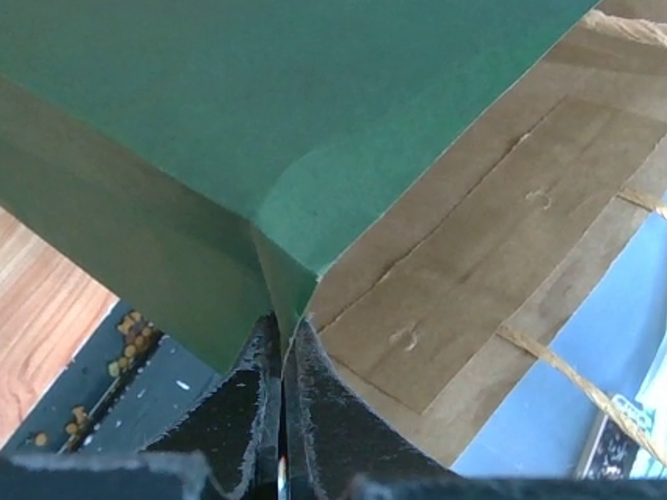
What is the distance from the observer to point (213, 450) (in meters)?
0.076

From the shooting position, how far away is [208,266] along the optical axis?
15.0cm

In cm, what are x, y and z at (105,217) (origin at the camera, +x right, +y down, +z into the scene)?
(-6.1, -0.9, 17.5)

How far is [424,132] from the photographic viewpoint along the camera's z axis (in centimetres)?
13.5

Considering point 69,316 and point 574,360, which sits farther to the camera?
point 574,360

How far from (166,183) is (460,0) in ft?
0.262

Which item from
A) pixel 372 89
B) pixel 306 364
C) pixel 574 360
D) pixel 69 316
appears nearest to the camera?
pixel 306 364

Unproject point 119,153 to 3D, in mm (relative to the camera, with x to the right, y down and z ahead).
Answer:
(-46, -21, 142)

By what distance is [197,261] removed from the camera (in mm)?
153

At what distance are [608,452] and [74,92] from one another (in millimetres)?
630

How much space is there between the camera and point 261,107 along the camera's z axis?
13.9 cm

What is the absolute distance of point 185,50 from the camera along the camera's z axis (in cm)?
15.1

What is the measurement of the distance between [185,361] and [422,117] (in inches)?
11.22

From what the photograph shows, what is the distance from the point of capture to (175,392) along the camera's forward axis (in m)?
0.384

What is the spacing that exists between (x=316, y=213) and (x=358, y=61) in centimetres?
4.1

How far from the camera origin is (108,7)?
16.4 cm

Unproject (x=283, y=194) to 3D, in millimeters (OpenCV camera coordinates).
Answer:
(-10, -10, 126)

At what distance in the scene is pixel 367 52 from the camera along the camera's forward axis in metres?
0.147

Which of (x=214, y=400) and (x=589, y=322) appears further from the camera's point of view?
(x=589, y=322)

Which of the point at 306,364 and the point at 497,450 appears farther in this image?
the point at 497,450

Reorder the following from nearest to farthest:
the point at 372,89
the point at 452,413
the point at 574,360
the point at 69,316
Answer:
1. the point at 372,89
2. the point at 452,413
3. the point at 69,316
4. the point at 574,360

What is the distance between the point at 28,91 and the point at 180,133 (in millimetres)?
43

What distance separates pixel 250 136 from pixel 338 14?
4.1 cm
